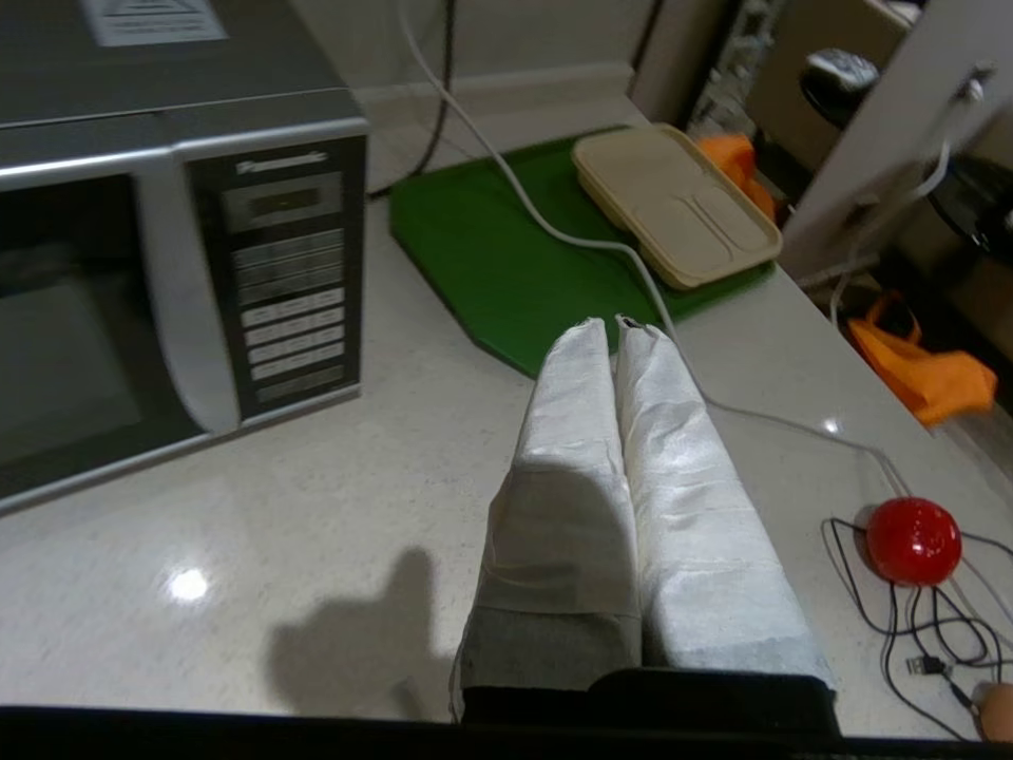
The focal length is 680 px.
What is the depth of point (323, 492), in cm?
53.6
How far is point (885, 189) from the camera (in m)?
1.55
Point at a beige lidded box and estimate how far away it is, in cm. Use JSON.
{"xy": [674, 201], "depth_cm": 78.5}
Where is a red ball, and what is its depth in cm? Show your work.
Position in the image: (912, 540)
Edges: (911, 496), (911, 586)
Span in pixels = 586 - 496 = 90 px
Actual span ≈ 7.5 cm
Distance from the camera = focal length * actual span / span in pixels = 680 * 7.5 / 90 = 56.7 cm
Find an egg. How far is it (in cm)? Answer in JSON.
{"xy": [1012, 713], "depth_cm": 52.1}
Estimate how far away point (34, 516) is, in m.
0.48
